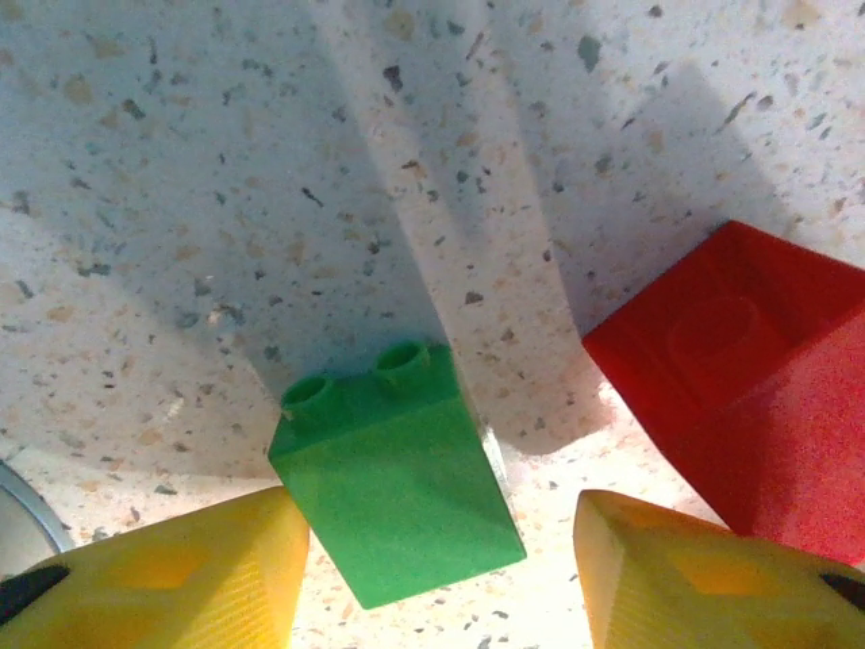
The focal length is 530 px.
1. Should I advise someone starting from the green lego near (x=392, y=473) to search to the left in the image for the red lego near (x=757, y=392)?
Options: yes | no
no
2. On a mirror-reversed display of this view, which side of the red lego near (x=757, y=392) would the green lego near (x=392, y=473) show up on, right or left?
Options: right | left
right
